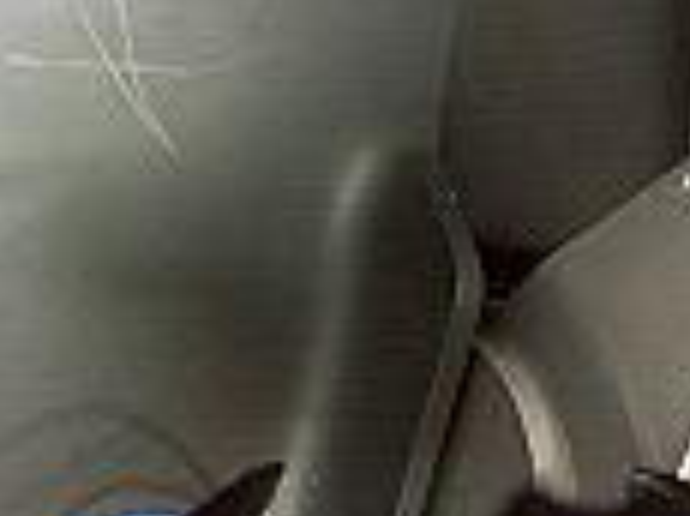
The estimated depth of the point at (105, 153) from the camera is 17.1 centimetres.
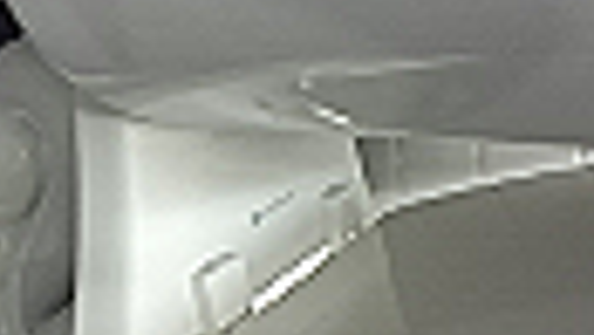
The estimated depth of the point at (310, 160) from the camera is 45.4 centimetres.
